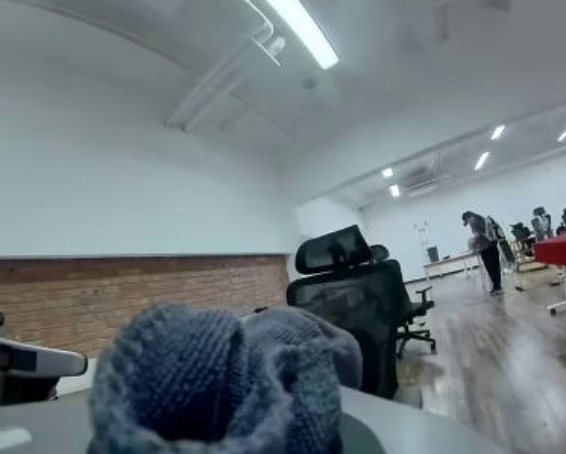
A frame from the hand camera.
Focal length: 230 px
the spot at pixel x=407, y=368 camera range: 1.81 m
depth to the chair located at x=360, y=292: 0.90 m
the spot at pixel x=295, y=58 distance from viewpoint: 2.22 m
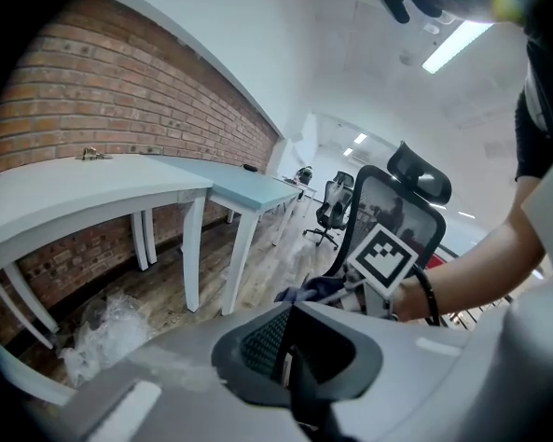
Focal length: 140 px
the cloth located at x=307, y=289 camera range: 0.20 m
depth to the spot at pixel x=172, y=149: 0.80 m
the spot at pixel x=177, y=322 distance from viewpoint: 0.60 m
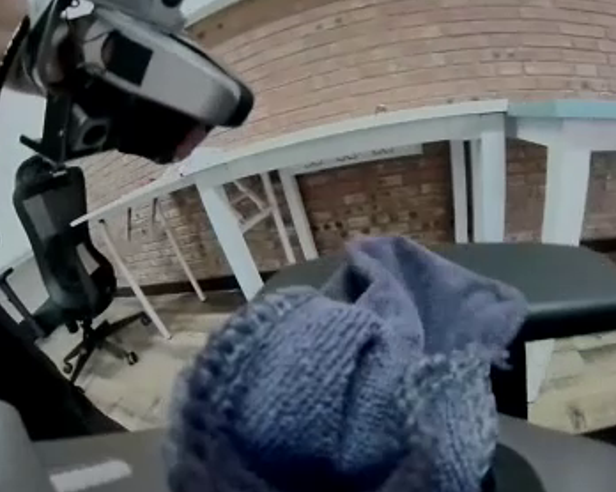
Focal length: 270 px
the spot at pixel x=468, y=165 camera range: 0.93 m
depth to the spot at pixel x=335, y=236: 1.35 m
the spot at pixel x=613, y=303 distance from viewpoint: 0.08 m
